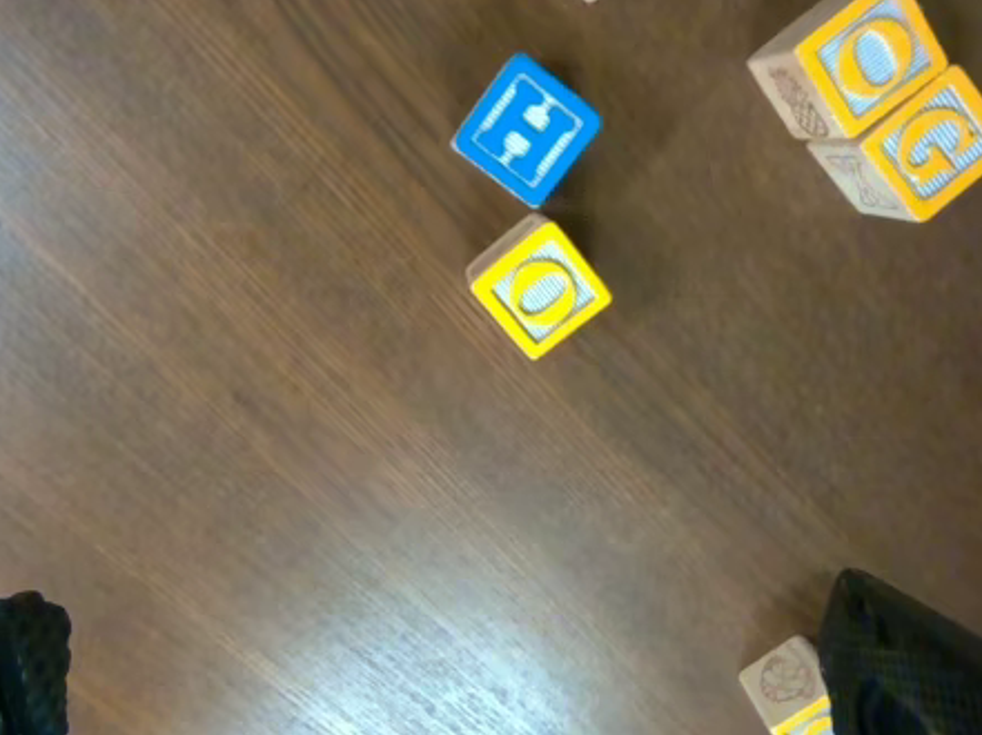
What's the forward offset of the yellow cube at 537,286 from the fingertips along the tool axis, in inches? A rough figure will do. That'd be 5 in.
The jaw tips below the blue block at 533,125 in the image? Yes.
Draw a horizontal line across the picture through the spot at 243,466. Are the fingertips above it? No.
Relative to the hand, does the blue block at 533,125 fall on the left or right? Right, I think.
